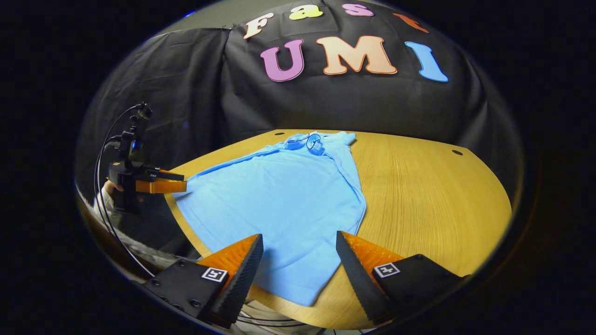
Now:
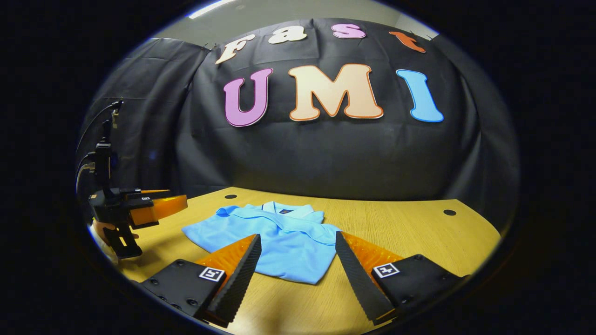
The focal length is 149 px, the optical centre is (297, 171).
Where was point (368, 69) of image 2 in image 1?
[381, 39]
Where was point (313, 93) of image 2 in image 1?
[339, 55]
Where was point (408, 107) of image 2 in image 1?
[417, 68]
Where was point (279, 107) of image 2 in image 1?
[313, 66]
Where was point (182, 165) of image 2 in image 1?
[229, 119]
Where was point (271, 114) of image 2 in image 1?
[307, 70]
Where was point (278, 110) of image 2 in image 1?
[313, 67]
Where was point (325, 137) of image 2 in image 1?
[353, 87]
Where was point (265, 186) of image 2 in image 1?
[308, 126]
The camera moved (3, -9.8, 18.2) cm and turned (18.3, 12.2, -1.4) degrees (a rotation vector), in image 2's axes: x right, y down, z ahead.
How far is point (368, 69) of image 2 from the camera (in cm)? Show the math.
Match in image 1: (381, 39)
Lens distortion: too large to triangulate
Depth: about 43.1 cm
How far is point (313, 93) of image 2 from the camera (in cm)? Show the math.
Match in image 1: (339, 55)
Lens distortion: too large to triangulate
Depth: about 51.4 cm
